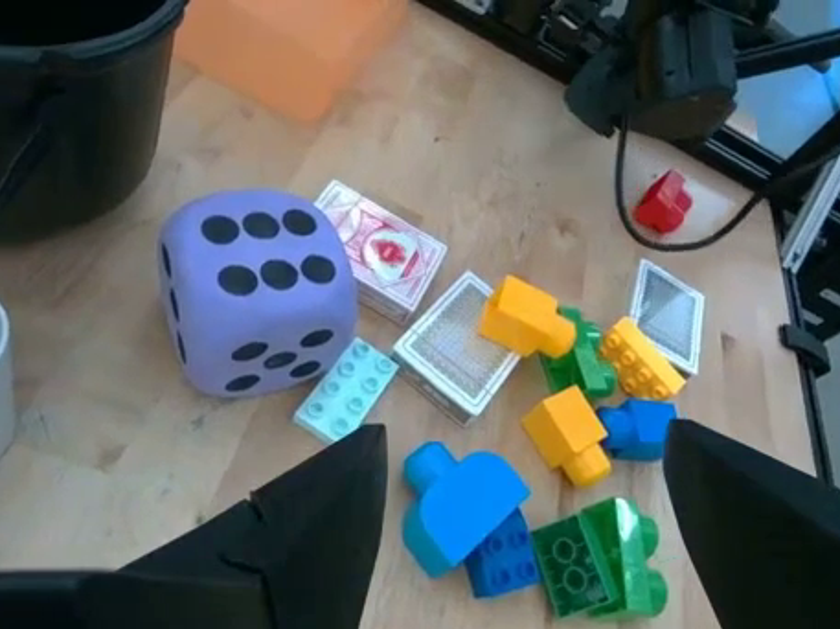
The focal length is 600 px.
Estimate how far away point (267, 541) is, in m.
0.064
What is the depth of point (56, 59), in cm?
21.7
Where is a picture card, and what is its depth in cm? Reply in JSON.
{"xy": [385, 252], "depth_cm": 38.8}
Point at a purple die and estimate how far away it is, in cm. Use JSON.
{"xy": [256, 297], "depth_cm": 26.4}
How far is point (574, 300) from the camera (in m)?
0.468
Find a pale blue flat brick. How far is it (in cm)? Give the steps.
Location: (346, 388)
Endpoints: (324, 377), (369, 409)
Size in the image = sqrt((369 - 324)**2 + (409 - 377)**2) = 55 px
Real size ~ 3.1 cm
Distance from the camera = focal length * real size / size in the image = 600 * 3.1 / 55 = 33.8 cm
